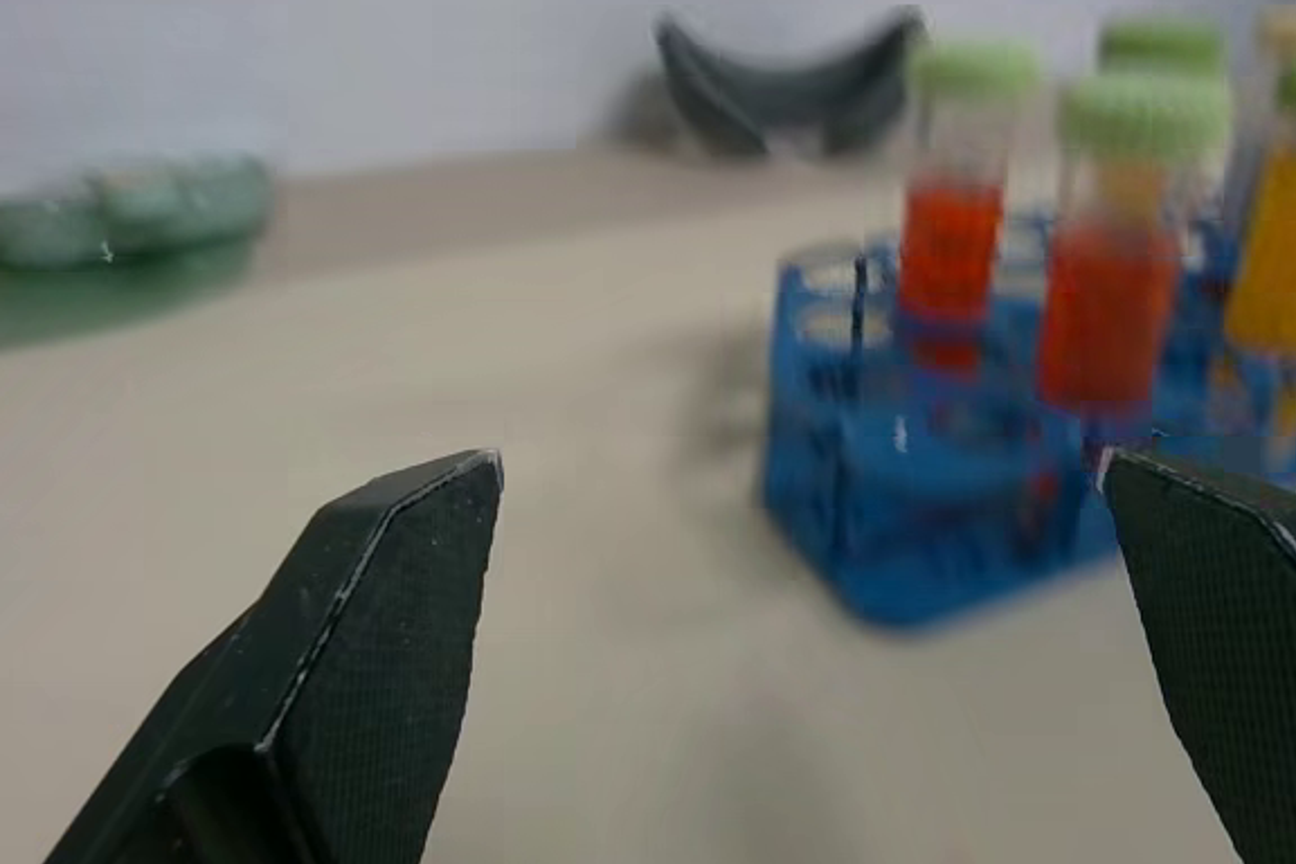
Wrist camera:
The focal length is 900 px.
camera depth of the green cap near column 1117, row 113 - 19.9 cm
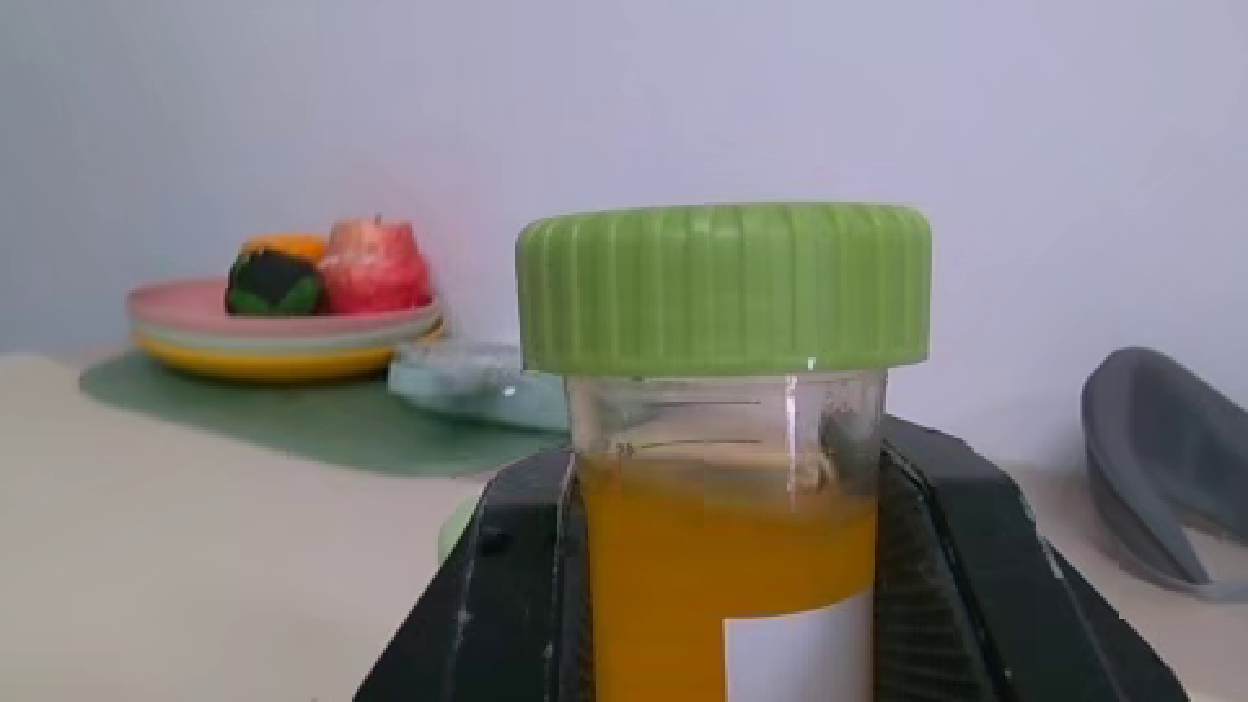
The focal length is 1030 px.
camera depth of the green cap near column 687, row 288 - 7.2 cm
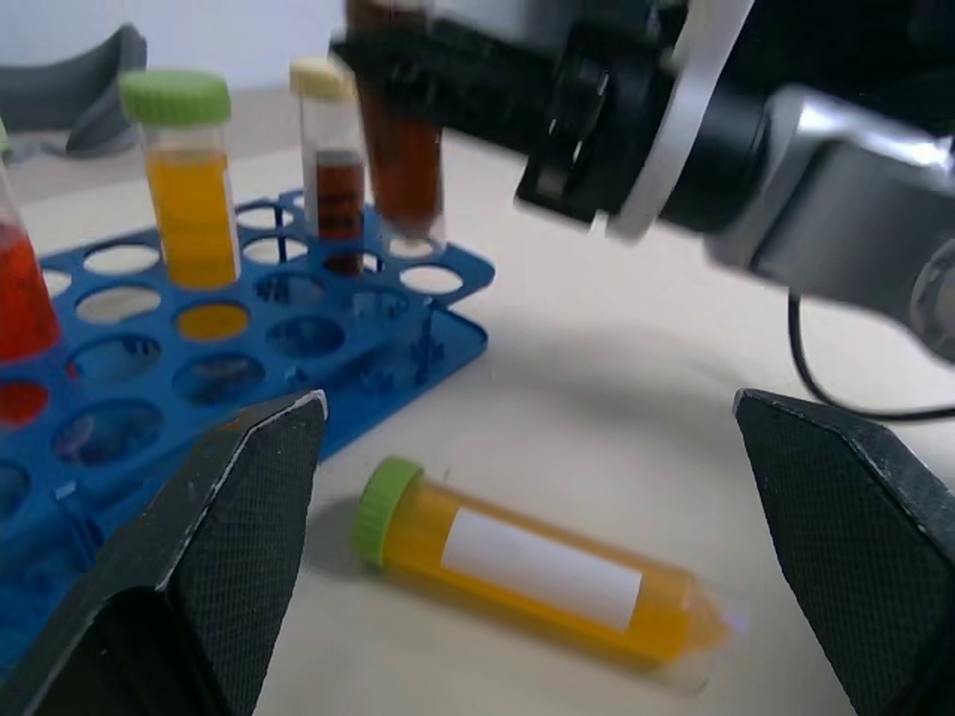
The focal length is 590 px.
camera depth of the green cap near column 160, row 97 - 19.3 cm
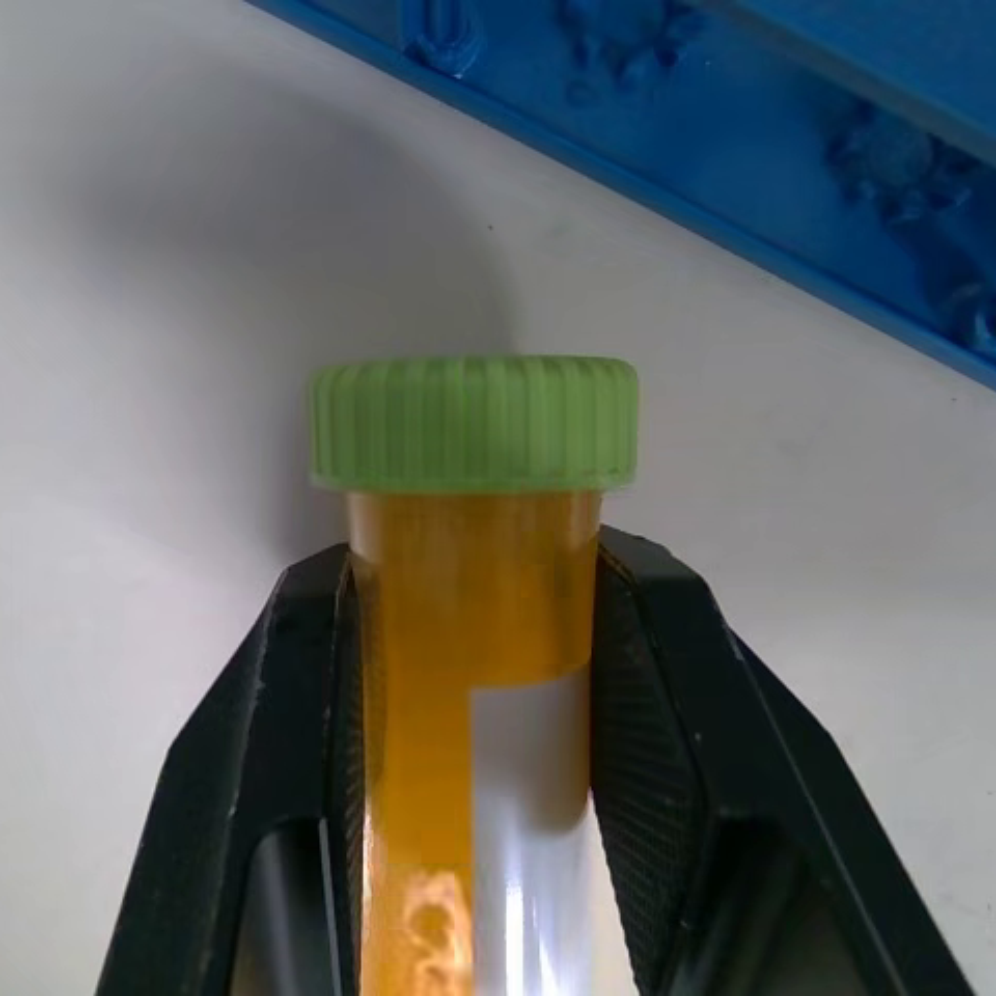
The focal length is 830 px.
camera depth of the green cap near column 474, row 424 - 7.5 cm
